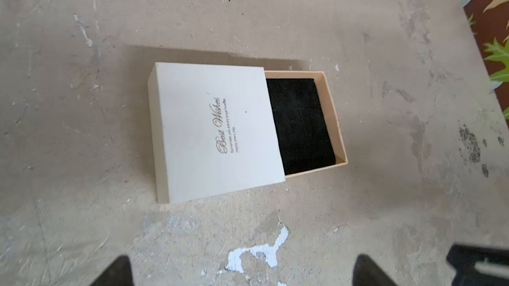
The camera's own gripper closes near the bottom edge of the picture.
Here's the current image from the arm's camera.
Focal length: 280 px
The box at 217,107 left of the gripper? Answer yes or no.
Yes

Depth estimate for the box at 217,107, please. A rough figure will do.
Approximately 21cm

